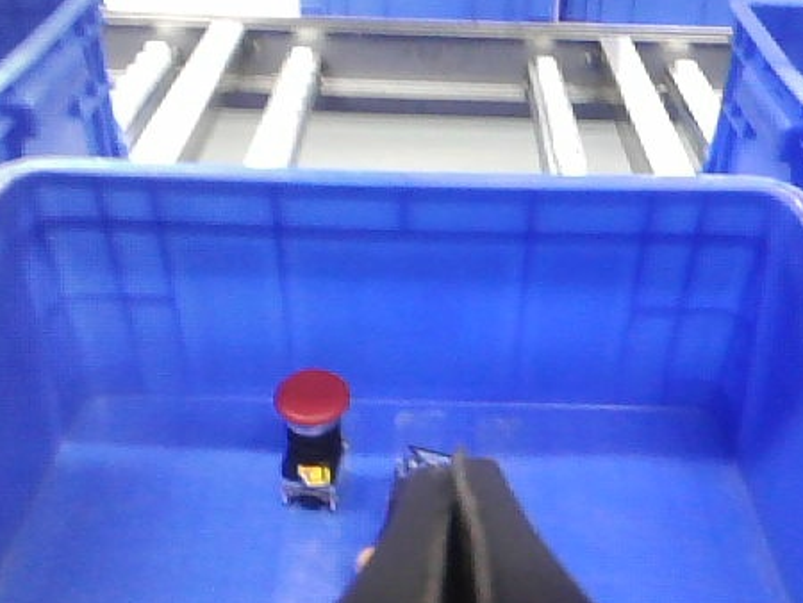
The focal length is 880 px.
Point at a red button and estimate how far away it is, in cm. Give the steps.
Pixel: (313, 398)
Edge pixels: (275, 397), (348, 397)
Size in pixels = 348 − 275 = 73 px
True size ≈ 3.7 cm
Distance from the camera = focal length × true size / size in pixels = 880 × 3.7 / 73 = 44.6 cm
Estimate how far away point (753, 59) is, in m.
0.69
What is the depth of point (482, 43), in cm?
111.2
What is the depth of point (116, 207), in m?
0.48
